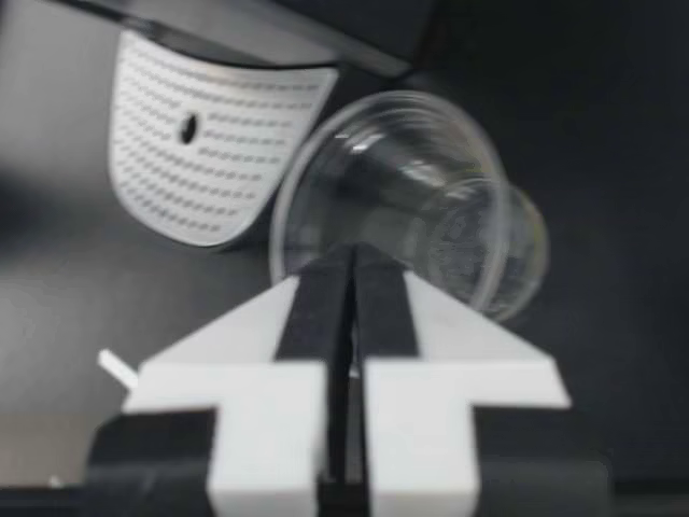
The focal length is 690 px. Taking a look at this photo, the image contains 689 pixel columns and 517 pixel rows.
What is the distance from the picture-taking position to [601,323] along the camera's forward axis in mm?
240

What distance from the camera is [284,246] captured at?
0.815 ft

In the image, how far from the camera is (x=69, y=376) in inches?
18.40

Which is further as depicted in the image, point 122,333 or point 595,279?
point 122,333

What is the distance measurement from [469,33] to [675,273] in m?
0.133

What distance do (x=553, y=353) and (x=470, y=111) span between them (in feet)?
0.350

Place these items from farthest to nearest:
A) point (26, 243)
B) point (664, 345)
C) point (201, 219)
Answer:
point (26, 243) > point (201, 219) > point (664, 345)

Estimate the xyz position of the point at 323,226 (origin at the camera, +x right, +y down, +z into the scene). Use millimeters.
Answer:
(-7, -15, 254)

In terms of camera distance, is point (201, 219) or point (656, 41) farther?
point (201, 219)

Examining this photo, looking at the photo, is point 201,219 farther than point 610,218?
Yes

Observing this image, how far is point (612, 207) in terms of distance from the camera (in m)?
0.243

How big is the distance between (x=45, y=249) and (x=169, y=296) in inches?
6.43

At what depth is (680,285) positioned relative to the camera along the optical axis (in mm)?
226

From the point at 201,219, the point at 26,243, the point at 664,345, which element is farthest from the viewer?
the point at 26,243

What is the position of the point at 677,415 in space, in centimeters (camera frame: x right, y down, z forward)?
(10.9, 4.7, 22.1)

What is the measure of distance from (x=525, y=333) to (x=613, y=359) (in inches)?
1.32

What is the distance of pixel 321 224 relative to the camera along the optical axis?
0.254 meters

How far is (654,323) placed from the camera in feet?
0.752

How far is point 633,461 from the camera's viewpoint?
0.748ft

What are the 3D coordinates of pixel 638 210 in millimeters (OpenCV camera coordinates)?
(103, -20, 237)

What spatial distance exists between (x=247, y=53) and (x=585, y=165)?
156mm

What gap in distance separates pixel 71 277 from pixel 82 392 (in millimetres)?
83

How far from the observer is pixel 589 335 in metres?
0.243
